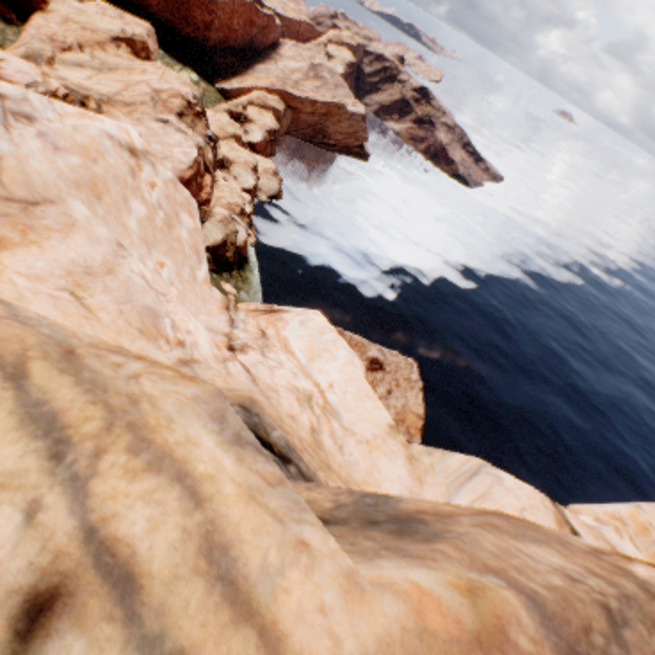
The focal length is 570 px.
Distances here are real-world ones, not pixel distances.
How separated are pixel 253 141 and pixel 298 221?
12.5 m

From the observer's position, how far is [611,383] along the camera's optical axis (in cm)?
7814

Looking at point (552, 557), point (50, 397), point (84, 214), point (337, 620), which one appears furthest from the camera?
point (84, 214)

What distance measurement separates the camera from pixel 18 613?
3579 millimetres

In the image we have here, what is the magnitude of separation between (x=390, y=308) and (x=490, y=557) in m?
54.3

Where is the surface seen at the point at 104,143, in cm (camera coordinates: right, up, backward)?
(-567, 468, -1325)

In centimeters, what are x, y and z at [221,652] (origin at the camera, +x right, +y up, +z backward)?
(-72, -204, -398)

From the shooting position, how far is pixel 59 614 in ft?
12.1

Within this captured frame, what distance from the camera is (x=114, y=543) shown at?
13.8 ft

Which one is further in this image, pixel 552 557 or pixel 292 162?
pixel 292 162

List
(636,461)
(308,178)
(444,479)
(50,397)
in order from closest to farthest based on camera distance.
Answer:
(50,397)
(444,479)
(636,461)
(308,178)

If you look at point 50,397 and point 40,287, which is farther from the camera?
point 40,287

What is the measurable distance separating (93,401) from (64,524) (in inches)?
49.9

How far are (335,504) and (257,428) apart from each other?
260cm

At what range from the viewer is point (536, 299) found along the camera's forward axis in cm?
8560

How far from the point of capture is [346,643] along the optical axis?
444cm

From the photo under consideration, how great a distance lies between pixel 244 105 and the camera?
66647 mm

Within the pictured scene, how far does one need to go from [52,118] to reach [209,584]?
37.4ft

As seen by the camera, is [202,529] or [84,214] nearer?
[202,529]

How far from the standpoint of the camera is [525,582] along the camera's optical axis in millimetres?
5855

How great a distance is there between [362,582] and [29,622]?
243 cm

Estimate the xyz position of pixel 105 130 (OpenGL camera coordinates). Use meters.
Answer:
(-5.86, 5.20, -13.76)

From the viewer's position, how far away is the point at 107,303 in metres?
9.65
